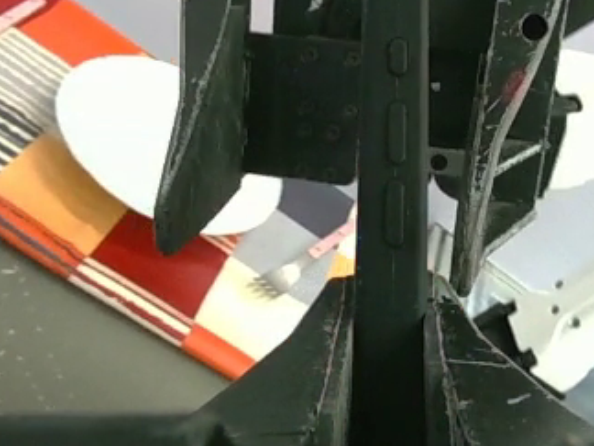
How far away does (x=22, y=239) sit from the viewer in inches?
20.94

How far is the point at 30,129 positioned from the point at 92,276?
151 mm

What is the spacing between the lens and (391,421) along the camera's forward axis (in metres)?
0.107

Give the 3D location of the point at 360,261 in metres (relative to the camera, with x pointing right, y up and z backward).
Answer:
(0.010, -0.006, -0.115)

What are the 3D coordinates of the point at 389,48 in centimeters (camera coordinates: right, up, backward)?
(1.6, 3.0, -12.2)

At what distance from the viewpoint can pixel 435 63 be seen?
0.239 metres

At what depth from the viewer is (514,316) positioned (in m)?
0.529

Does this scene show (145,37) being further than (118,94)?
Yes

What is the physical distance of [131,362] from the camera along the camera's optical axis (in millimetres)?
525

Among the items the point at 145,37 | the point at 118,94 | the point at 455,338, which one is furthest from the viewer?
the point at 145,37

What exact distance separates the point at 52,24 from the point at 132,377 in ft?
1.262

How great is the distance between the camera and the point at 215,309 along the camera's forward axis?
1.937 ft

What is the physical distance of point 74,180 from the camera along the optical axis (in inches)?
23.62

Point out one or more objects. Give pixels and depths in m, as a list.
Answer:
- phone (395, 109): 0.119 m

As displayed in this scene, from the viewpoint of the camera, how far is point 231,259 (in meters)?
0.641

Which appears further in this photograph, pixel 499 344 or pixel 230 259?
pixel 230 259

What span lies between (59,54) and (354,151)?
1.744 ft

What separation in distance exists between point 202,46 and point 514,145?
0.100 m
